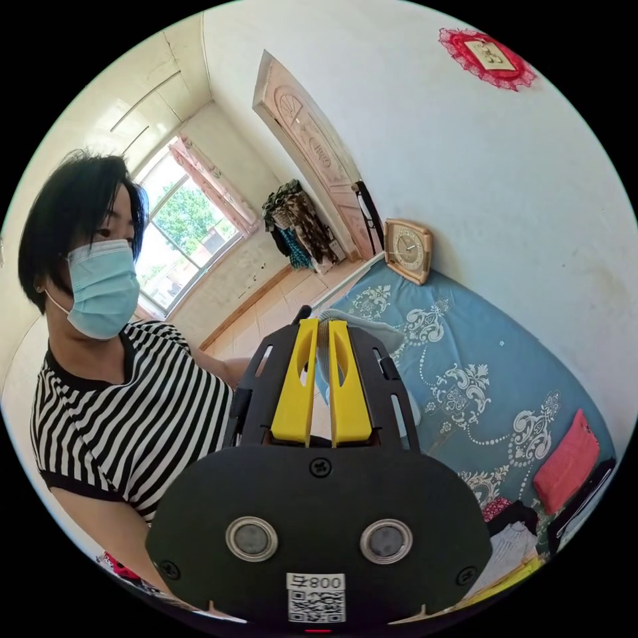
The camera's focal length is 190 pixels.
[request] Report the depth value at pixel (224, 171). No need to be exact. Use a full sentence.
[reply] In camera coordinates, pixel (224, 171) has a depth of 8 ft.
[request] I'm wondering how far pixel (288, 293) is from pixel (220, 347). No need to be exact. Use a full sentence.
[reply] The 3D distance between pixel (220, 347) and pixel (288, 293) comes to 7 ft.
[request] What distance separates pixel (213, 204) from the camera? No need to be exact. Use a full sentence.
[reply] In this image, the depth of pixel (213, 204) is roughly 9 ft.
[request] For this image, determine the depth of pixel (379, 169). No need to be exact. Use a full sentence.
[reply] The scene depth at pixel (379, 169) is 3 ft.
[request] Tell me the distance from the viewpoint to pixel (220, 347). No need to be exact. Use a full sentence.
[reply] From the viewpoint of this photo, pixel (220, 347) is 13 ft away.
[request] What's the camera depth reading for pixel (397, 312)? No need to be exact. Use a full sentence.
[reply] In this image, the depth of pixel (397, 312) is roughly 4 ft.
